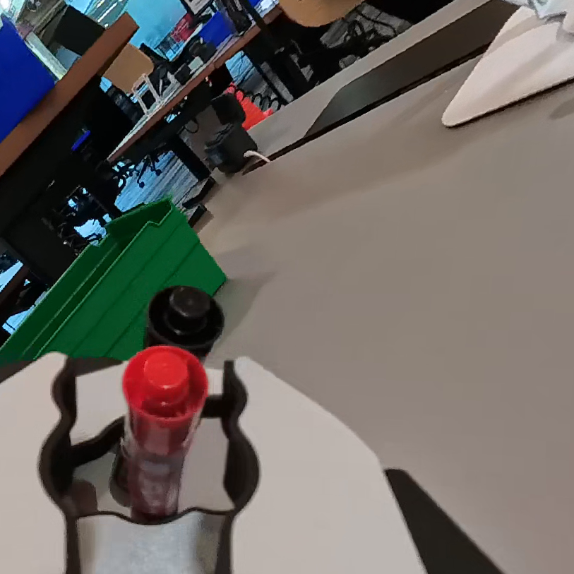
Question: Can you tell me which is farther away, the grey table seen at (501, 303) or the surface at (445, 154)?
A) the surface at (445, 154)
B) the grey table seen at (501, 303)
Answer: A

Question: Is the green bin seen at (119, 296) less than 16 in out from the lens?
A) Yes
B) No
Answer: B

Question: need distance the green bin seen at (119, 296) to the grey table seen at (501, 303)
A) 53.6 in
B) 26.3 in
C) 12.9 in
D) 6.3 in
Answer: C

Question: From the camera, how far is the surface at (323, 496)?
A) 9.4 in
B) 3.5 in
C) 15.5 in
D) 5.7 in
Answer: B

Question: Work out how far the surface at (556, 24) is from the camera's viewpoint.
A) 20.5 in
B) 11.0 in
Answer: A

